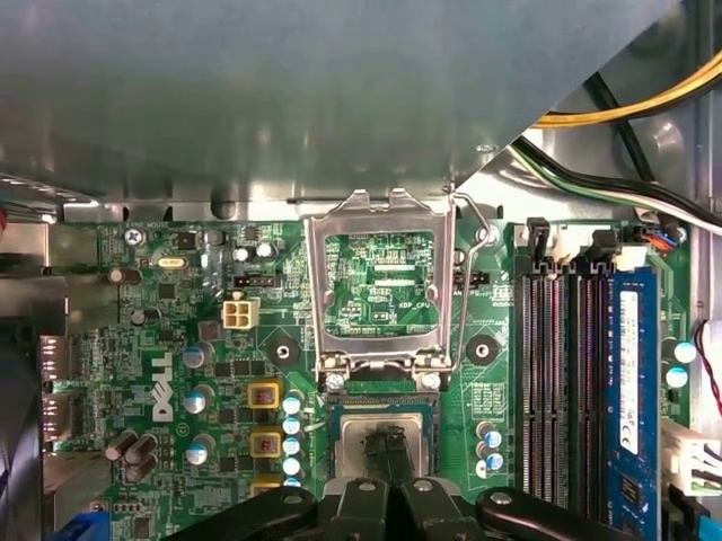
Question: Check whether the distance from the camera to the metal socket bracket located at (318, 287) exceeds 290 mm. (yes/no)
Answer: no

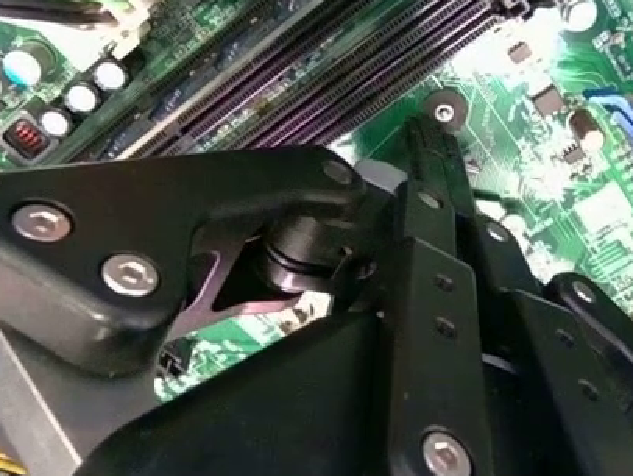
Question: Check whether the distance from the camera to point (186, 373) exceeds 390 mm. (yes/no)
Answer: no

